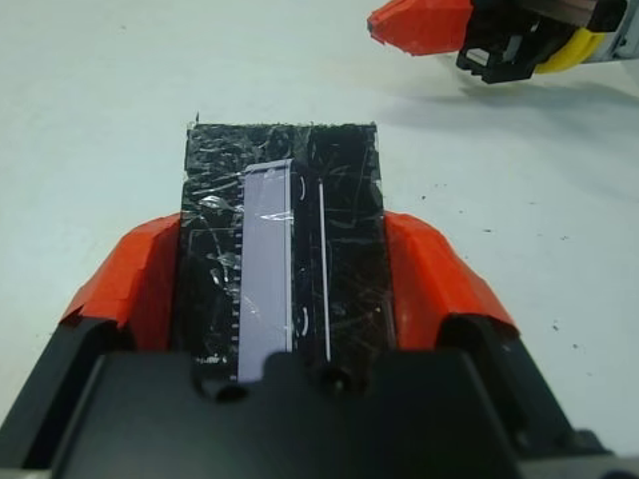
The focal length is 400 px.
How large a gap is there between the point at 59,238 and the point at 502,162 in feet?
0.703

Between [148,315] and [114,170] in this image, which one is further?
[114,170]

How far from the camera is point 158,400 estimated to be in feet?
0.165

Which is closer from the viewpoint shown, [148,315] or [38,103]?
[148,315]

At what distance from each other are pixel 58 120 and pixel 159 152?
0.052 meters

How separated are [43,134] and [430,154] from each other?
0.611 feet

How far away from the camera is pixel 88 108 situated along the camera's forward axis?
0.188 m

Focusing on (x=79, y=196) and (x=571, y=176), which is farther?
(x=571, y=176)

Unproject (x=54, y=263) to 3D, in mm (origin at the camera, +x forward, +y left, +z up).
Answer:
(130, 91, -8)

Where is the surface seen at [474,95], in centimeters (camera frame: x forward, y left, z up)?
(27.2, -9.8, 9.2)

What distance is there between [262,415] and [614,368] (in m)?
0.153

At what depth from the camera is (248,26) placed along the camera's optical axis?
0.276 m

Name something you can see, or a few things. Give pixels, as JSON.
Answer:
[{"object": "pale lavender strip", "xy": [275, 242]}]

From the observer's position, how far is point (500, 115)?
26.1 centimetres

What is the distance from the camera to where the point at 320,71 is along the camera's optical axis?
25.5 cm

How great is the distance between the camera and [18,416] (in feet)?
0.180

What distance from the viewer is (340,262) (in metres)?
0.108

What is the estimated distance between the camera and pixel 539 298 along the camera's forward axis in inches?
6.54
